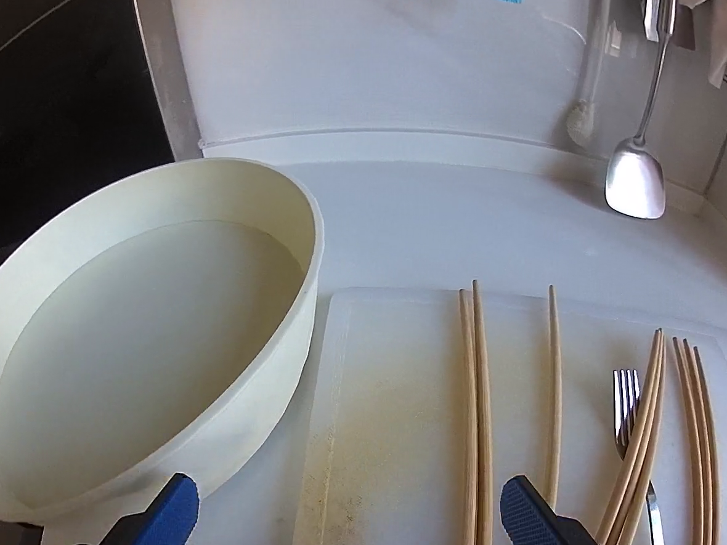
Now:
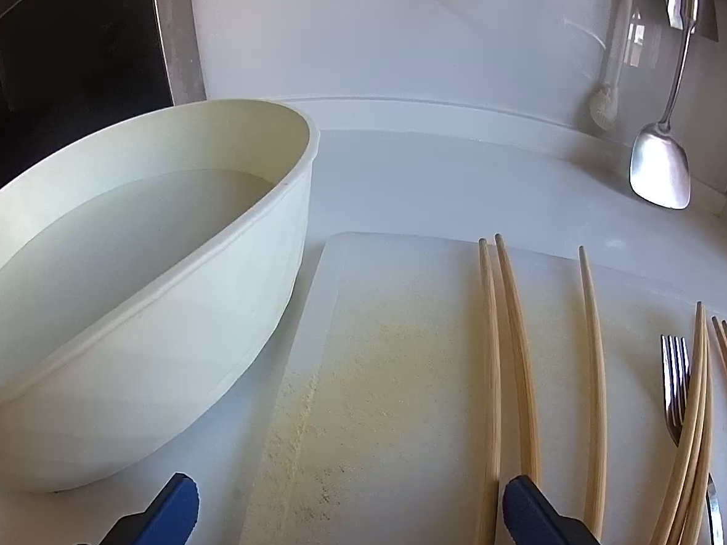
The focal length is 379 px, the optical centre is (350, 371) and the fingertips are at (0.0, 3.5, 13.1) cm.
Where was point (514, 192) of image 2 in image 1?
[493, 224]
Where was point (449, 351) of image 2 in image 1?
[435, 400]
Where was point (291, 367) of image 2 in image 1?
[314, 417]
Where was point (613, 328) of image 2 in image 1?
[575, 363]
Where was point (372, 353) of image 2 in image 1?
[375, 404]
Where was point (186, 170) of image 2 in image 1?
[193, 220]
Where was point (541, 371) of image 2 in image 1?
[508, 411]
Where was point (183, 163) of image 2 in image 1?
[190, 214]
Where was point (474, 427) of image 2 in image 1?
[459, 463]
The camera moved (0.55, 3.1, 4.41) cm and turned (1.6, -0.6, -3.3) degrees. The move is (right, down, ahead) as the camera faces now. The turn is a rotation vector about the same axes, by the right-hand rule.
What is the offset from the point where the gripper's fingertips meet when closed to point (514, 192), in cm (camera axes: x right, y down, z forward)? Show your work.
Same point in image 1: (493, 224)
Lens distortion: too large to triangulate
Estimated depth ≈ 26.6 cm
Right of the camera ≈ 13.5 cm
Down from the camera ≈ -14.8 cm
From the fingertips = (right, down, depth) − fingertips = (13.5, -14.8, 26.6) − (0.0, 3.5, 13.1) = (13.5, -18.3, 13.5) cm
Is that point where the fingertips would close? no
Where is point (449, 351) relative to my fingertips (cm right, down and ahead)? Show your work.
Same point in image 1: (435, 400)
Lens distortion: small
Without the rotation = (435, 400) rotated by (-1.6, 0.6, 3.3) degrees = (437, 416)
Shift in y = 416 − 351 = 65 px
Pixels from centre = 416 − 371 = 45 px
Depth = (focal length × move down − pixels from centre × move ahead) / shift = (379 × 3.1 − 45 × 4.41) / 65 = (1174.9 − 198.45) / 65 = 976.45 / 65 = 15.0 cm
Right of the camera = (x − centre x) × depth / focal length = (449 − 350) × 15.0 / 379 = 3.9 cm
Down from the camera = (y − centre y) × depth / focal length = (351 − 371) × 15.0 / 379 = -0.8 cm
From the fingertips = (right, down, depth) − fingertips = (3.9, -0.8, 15.0) − (0.0, 3.5, 13.1) = (3.9, -4.3, 1.9) cm
Is that point where the fingertips would close? no
